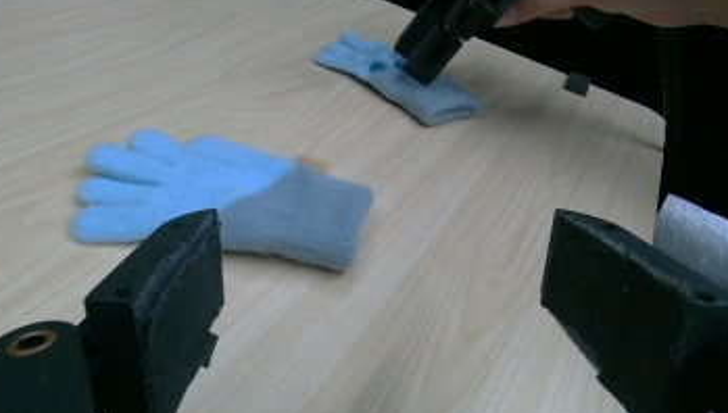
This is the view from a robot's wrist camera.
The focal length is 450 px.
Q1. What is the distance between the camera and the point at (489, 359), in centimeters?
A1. roughly 18.9 cm

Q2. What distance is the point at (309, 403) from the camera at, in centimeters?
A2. roughly 15.9 cm

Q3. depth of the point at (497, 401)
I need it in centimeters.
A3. roughly 17.6 cm

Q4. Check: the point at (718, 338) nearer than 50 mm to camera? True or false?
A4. false

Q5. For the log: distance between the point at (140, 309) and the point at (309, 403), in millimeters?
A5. roughly 111 mm

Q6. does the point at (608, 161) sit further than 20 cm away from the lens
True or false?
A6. true

